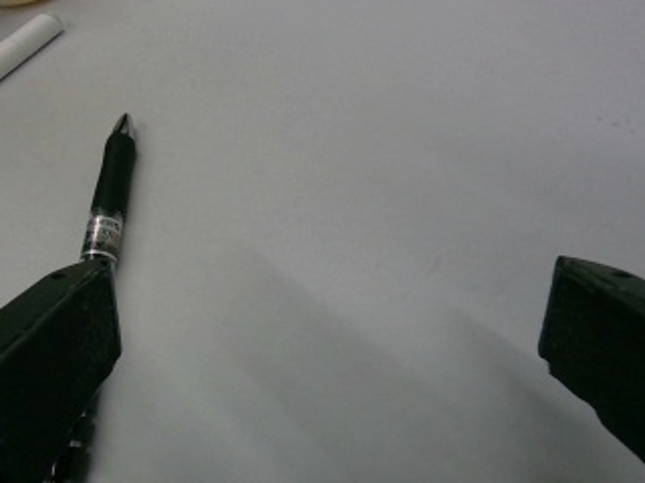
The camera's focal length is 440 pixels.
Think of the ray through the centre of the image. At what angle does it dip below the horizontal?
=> about 58 deg
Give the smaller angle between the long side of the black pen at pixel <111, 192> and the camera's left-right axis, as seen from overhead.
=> about 84 deg
